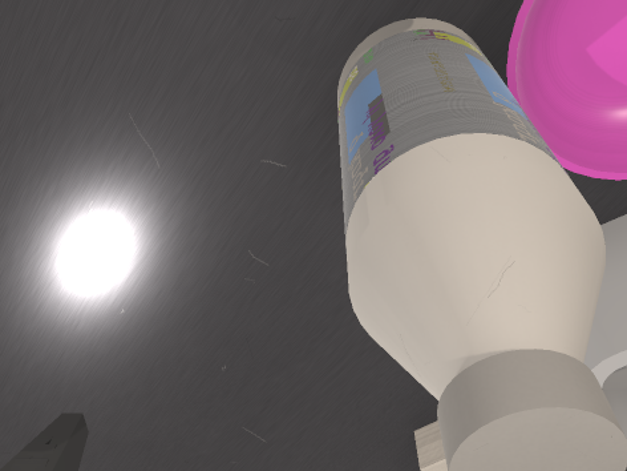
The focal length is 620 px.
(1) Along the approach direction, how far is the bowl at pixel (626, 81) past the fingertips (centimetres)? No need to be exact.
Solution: 14 cm along the approach axis.
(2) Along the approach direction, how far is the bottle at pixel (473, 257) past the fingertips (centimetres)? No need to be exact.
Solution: 1 cm along the approach axis.
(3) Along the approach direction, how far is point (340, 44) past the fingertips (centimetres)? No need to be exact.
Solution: 15 cm along the approach axis.
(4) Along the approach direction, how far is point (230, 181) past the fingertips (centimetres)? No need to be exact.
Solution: 15 cm along the approach axis.
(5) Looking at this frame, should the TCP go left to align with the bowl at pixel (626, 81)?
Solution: no
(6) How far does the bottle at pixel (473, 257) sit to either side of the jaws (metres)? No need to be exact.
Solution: For the bottle at pixel (473, 257): 0.03 m to the right.
